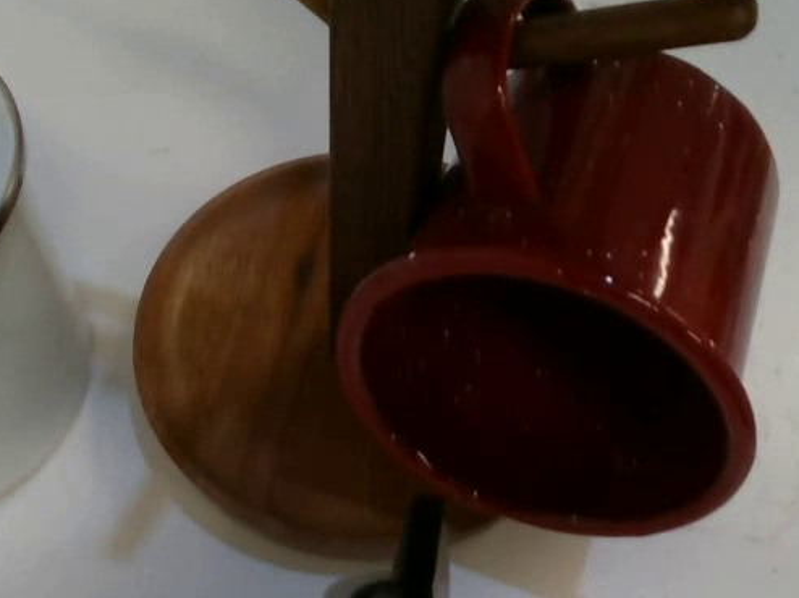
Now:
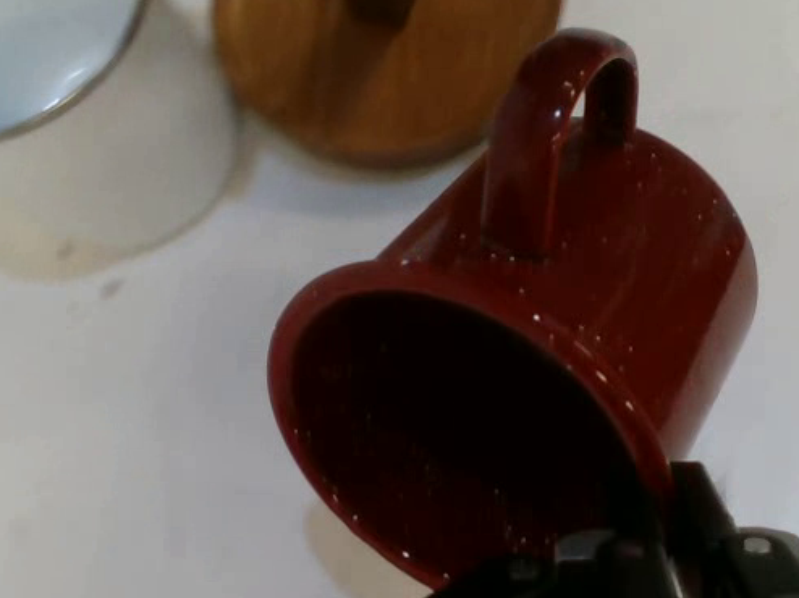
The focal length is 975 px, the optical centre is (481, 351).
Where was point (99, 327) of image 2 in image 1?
out of view
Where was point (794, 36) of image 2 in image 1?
[782, 452]
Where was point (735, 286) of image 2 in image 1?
moved
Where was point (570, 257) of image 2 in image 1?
moved
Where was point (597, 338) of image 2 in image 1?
moved
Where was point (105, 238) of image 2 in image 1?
out of view
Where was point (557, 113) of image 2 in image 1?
moved
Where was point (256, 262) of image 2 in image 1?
[43, 593]
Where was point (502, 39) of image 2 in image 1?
hidden
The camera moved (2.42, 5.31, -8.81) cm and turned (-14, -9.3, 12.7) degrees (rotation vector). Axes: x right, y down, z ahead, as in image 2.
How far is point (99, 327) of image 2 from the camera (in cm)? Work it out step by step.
Same point in image 1: out of view, so can't triangulate
Estimated depth ≈ 39.4 cm
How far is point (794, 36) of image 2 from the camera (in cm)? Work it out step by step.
Same point in image 1: (782, 452)
Lens distortion: small
Without the rotation = (782, 452) rotated by (14, 9.3, -12.7) degrees = (960, 119)
Shift in x = 960 - 794 = 166 px
Pixels from centre = 960 - 481 = 479 px
Depth = (focal length * move right - pixels from centre * move ahead) / shift = (975 * 2.42 - 479 * (-8.81)) / 166 = (2359.5 - (-4219.99)) / 166 = 6579.49 / 166 = 39.6 cm
